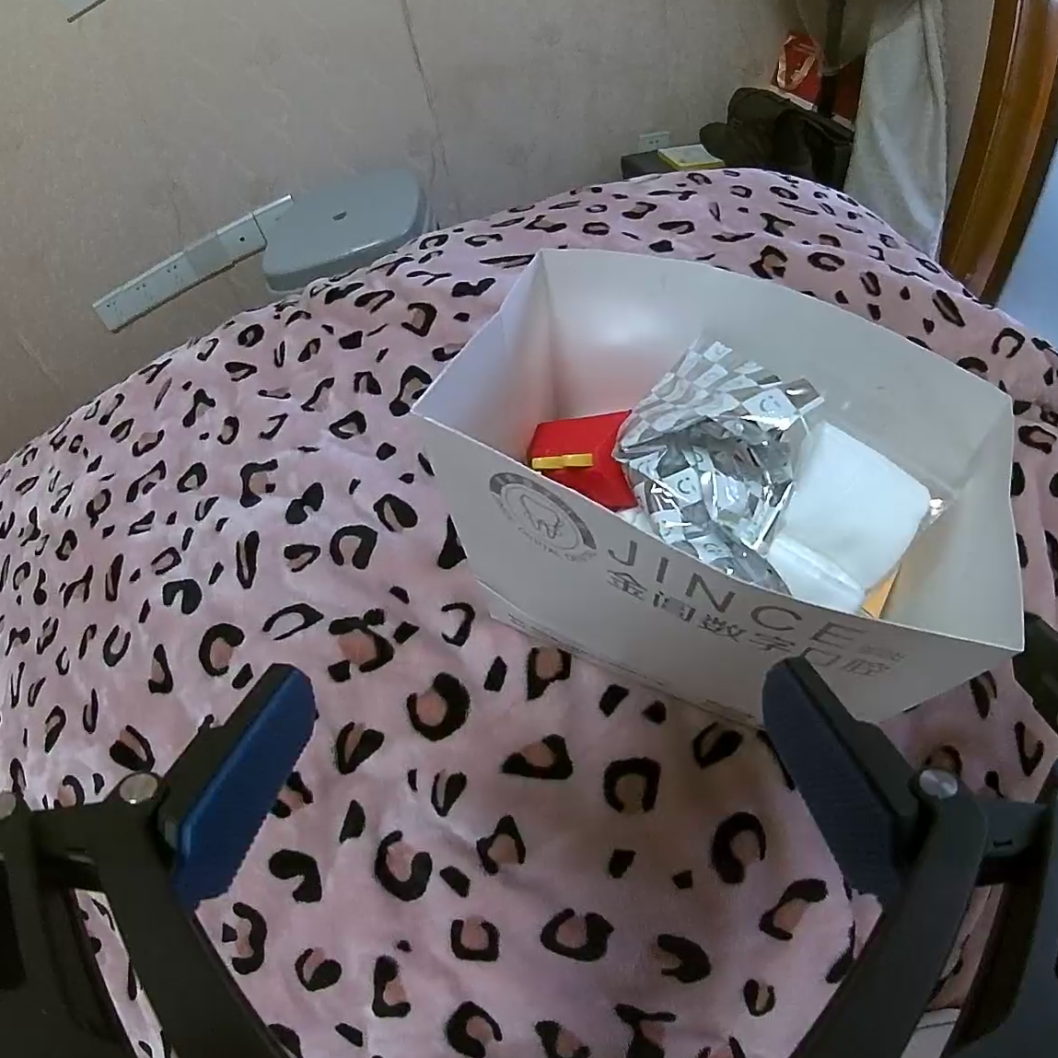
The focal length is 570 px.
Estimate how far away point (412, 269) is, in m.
0.495
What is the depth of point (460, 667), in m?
0.293
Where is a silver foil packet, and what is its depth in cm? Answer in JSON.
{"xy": [711, 447], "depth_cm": 18.2}
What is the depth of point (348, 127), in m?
0.872
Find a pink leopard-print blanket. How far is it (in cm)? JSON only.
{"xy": [517, 862], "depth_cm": 23.7}
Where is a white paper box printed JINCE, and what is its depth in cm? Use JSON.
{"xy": [593, 326], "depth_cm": 24.0}
